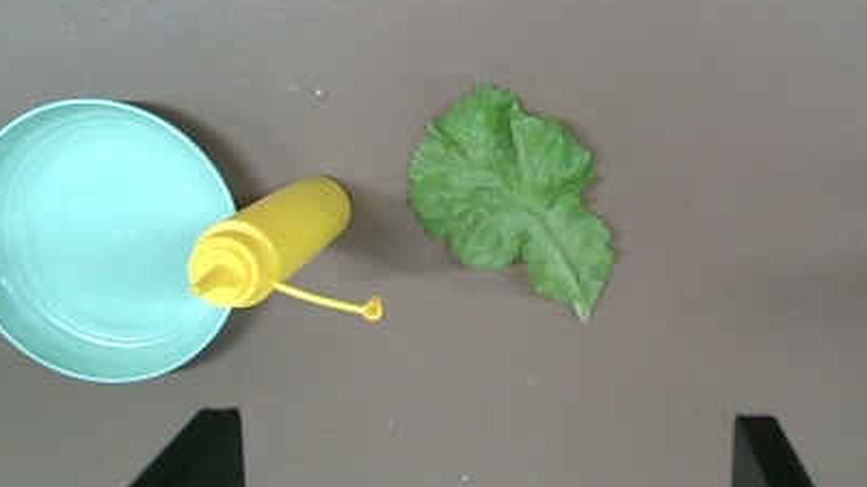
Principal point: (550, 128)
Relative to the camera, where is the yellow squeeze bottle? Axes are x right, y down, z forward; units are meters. (-0.156, 0.067, 0.427)
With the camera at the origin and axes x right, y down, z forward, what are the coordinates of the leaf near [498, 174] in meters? (-0.034, 0.030, 0.556)
